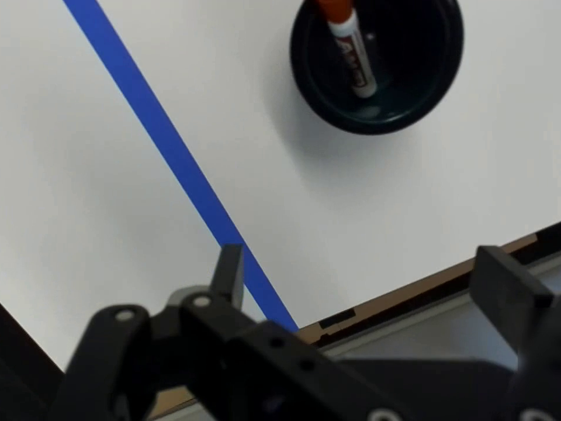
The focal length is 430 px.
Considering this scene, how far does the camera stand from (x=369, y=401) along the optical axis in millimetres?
73

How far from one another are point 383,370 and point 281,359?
2.3 centimetres

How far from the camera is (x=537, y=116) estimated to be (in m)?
0.36

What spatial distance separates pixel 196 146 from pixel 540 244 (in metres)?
1.38

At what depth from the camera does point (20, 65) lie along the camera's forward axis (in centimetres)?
35.0

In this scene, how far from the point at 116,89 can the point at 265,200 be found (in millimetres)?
157

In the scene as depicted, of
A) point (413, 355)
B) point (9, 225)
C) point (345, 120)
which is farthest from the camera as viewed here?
point (413, 355)

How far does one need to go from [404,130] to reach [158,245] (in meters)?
0.25

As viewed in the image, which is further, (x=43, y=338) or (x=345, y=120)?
(x=43, y=338)

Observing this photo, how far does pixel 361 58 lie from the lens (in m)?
0.28

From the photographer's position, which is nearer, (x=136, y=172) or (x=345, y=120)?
(x=345, y=120)

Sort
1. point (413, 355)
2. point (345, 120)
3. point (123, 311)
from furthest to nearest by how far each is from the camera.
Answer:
1. point (413, 355)
2. point (345, 120)
3. point (123, 311)

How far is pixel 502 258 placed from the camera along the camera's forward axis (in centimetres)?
14.3

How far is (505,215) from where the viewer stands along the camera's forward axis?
400mm

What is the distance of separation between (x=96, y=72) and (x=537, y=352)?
36.2 cm

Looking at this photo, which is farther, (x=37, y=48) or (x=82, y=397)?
(x=37, y=48)

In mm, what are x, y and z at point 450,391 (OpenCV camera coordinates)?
(34, 36, 86)

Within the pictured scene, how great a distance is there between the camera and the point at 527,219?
1.318 feet

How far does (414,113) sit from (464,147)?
126mm

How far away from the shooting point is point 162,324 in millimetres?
113

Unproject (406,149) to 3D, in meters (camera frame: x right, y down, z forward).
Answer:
(0.110, -0.053, 0.375)

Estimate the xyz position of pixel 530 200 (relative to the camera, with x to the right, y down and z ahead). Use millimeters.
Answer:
(228, -9, 394)

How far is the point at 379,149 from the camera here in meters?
0.38
